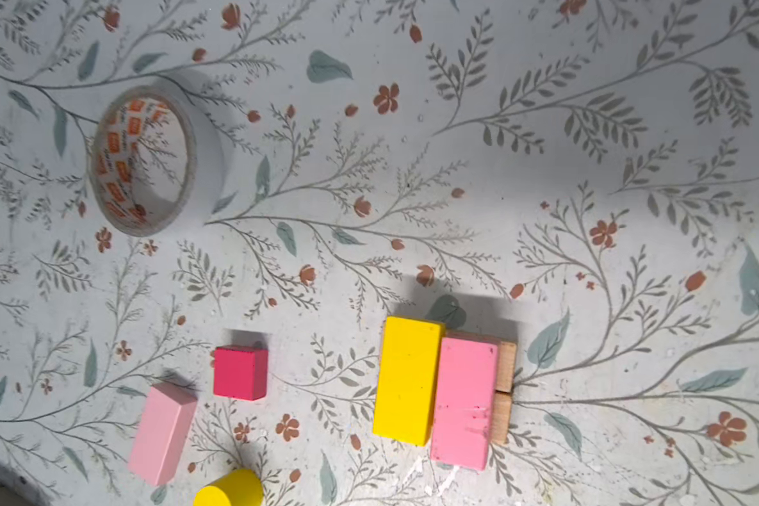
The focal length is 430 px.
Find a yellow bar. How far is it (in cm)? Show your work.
Position in the image: (414, 337)
Edges: (398, 440), (415, 320)
Span in pixels = sqrt((415 - 398)**2 + (440 - 320)**2) = 121 px
Physical span ~ 6.0 cm
Depth = focal length * physical span / span in pixels = 430 * 6.0 / 121 = 21.3 cm
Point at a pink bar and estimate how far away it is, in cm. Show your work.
Position in the image: (469, 359)
Edges: (457, 465), (470, 340)
Span in pixels = sqrt((470 - 457)**2 + (465 - 340)**2) = 126 px
Physical span ~ 6.0 cm
Depth = focal length * physical span / span in pixels = 430 * 6.0 / 126 = 20.5 cm
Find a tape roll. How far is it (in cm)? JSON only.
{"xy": [157, 153], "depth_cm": 30.6}
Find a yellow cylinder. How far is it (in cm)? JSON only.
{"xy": [230, 499], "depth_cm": 26.1}
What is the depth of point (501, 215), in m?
0.237
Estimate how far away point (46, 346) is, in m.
0.344
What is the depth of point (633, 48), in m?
0.216
